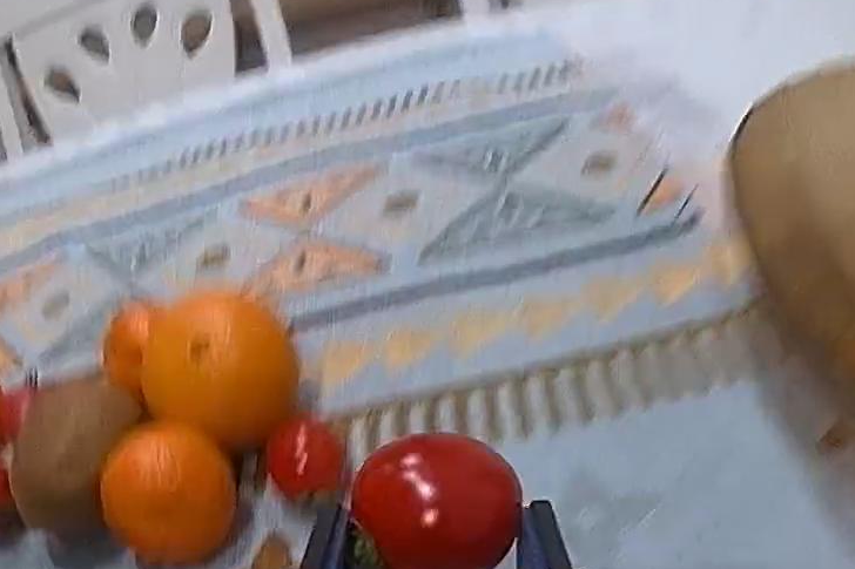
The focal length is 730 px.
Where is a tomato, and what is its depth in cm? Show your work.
Pixel: (432, 500)
Opposite edges: (351, 516), (519, 516)
Span in the image = 519 - 351 = 168 px
True span: about 2.7 cm
Distance from the camera = focal length * true span / span in the image = 730 * 2.7 / 168 = 11.7 cm
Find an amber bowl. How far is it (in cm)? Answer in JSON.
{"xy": [850, 166], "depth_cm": 27.4}
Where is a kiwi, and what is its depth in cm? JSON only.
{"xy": [74, 425], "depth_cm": 22.6}
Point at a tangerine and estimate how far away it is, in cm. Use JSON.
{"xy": [166, 489], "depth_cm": 20.8}
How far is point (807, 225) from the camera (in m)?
0.267
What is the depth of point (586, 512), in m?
0.209
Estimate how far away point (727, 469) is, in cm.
20.5
